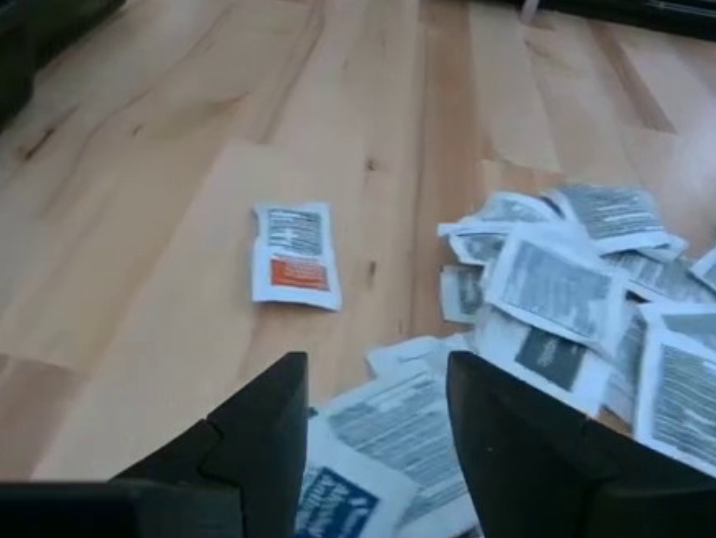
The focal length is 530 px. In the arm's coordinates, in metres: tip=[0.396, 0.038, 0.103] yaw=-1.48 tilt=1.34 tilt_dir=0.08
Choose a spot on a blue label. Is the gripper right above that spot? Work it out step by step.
Blue label: pixel (338, 504)
Going straight down, the gripper lands at: (358, 520)
Gap right in the image: about -0.005 m
Gap up in the image: about 0.004 m
Image right, in the arm's axes = (cos(yaw), sin(yaw)) = (cos(-1.48), sin(-1.48)) = (0.091, -0.996)
Image up, in the arm's axes = (-sin(yaw), cos(yaw)) = (0.996, 0.091)
Move = gap right * image right + gap up * image up = -0.005 * (0.091, -0.996) + 0.004 * (0.996, 0.091) = (0.004, 0.005) m
Goal = tip + move = (0.396, 0.038) + (0.004, 0.005) = (0.400, 0.043) m
Length of the move = sqrt(0.004^2 + 0.005^2) = 0.006 m
Lined up (within 0.02 m)? 0.006 < 0.02, so yes
